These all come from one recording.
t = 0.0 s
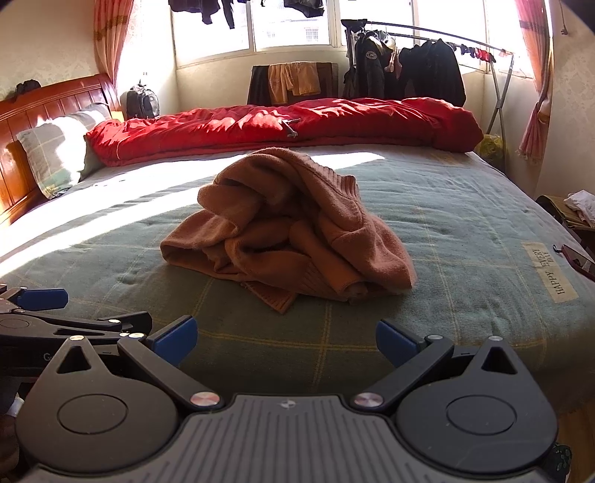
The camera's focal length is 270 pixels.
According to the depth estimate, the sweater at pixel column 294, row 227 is 34 centimeters from the camera.
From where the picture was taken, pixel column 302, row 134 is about 94 centimeters away.
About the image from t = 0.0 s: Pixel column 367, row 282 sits 30 centimeters from the camera.
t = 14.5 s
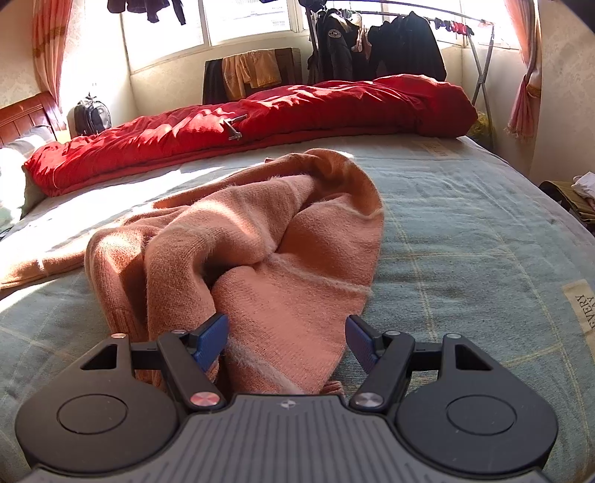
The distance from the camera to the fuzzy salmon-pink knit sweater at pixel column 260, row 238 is 26 centimeters.
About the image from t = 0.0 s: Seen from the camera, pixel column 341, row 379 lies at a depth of 25 centimeters.
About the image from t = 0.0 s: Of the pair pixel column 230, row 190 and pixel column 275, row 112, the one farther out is pixel column 275, row 112.
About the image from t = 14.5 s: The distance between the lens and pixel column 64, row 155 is 88 centimeters.
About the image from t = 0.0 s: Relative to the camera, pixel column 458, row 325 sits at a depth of 28 centimeters.
